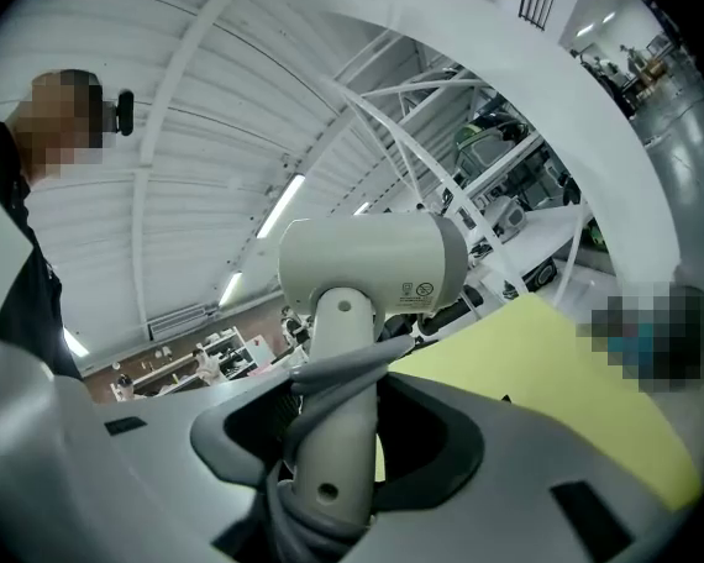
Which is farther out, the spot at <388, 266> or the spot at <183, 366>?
The spot at <183, 366>.
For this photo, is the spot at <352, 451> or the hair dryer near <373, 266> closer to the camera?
The spot at <352, 451>.
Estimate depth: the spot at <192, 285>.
9.9 feet.
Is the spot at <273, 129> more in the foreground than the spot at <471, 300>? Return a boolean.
False
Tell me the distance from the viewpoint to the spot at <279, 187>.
8.5 feet.
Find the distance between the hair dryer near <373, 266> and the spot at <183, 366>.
16.5 feet.
